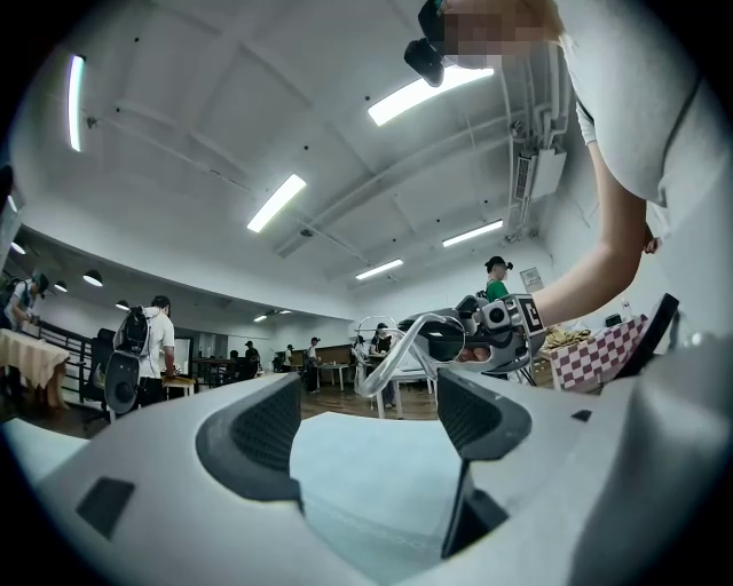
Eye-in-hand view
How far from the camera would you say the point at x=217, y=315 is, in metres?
4.380 metres.
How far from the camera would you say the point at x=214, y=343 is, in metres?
4.334 metres.
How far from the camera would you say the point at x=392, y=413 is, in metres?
2.355 metres.
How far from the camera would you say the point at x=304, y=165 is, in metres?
2.146 metres.
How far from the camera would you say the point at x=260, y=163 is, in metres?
1.950 metres.
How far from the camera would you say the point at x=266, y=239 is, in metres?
3.311 metres.
